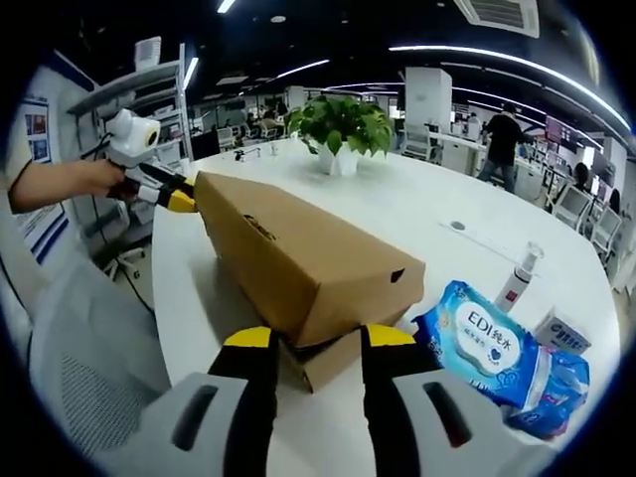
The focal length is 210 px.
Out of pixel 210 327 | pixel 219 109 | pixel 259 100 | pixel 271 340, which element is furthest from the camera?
pixel 259 100

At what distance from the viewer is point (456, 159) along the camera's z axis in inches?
92.65

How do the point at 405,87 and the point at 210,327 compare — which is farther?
the point at 405,87

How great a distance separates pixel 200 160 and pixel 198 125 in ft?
17.86

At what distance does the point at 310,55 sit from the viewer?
12.502 ft

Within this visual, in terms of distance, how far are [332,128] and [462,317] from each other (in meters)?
0.59

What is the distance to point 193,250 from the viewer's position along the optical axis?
375 millimetres

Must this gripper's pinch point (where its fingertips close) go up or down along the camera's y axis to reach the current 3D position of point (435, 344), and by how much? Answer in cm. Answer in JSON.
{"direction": "down", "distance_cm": 5.5}

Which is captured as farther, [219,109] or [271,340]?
[219,109]

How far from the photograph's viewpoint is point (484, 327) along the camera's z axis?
0.17m

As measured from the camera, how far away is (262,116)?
18.135ft

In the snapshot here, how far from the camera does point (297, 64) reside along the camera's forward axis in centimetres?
436.3

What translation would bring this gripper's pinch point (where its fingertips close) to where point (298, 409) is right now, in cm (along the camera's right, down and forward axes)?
(-3.1, 11.4, 2.2)

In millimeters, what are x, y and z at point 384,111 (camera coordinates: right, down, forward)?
(221, -417, 596)

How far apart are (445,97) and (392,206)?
5.59 m

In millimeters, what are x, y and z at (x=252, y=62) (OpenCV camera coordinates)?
(-1688, -4424, 3791)

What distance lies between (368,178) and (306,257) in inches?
25.72

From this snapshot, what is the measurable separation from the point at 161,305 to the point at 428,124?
5.59m

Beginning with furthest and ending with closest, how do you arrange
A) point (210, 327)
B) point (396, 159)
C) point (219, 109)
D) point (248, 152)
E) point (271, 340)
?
point (219, 109) > point (248, 152) > point (396, 159) > point (210, 327) > point (271, 340)

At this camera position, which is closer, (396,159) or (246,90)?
(396,159)

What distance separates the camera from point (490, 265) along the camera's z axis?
0.30m

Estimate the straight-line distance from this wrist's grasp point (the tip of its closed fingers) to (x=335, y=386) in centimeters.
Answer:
10.7

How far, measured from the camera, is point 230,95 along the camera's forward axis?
511.0 centimetres

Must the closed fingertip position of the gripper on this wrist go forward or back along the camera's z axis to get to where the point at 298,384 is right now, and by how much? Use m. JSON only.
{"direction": "forward", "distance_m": 0.047}

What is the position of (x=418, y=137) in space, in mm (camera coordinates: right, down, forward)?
(1547, -1506, 2724)

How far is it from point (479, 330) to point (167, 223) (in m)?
0.71

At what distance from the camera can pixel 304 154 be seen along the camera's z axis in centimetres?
108.3
